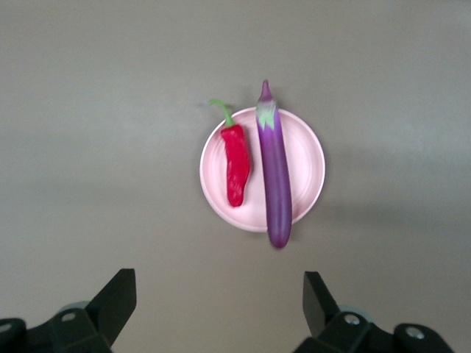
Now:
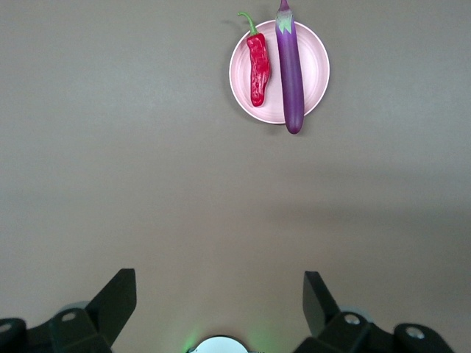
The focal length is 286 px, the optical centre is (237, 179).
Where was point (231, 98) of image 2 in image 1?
[205, 194]
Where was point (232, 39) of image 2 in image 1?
[207, 125]
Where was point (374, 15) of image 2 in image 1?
[382, 100]
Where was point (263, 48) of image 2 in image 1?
[240, 143]
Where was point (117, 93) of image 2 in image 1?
[72, 183]
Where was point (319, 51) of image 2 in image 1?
[312, 143]
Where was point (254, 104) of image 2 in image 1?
[231, 204]
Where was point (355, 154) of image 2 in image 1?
[358, 265]
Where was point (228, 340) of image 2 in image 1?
out of view
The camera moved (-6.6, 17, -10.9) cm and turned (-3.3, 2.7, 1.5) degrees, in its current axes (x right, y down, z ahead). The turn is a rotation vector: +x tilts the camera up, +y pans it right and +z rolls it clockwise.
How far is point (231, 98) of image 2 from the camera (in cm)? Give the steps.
In image 1: (205, 194)
Lens distortion: small
Without the rotation = (205, 194) rotated by (3.3, -2.7, -1.5) degrees = (192, 179)
Parallax in y = 179 − 98 = 81 px
Pixels from centre = 179 − 179 = 0 px
Depth = (focal length × move down − pixels from centre × move ahead) / parallax = (286 × 17 − 0 × (-10.9)) / 81 = (4862 − 0) / 81 = 4862 / 81 = 60.0 cm
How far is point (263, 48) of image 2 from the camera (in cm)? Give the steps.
In image 1: (240, 143)
Lens distortion: small
Without the rotation = (240, 143) rotated by (3.3, -2.7, -1.5) degrees = (225, 126)
Parallax in y = 126 − 48 = 78 px
Pixels from centre = 126 − 179 = -53 px
Depth = (focal length × move down − pixels from centre × move ahead) / parallax = (286 × 17 − (-53) × (-10.9)) / 78 = (4862 − 577.7) / 78 = 4284.3 / 78 = 54.9 cm
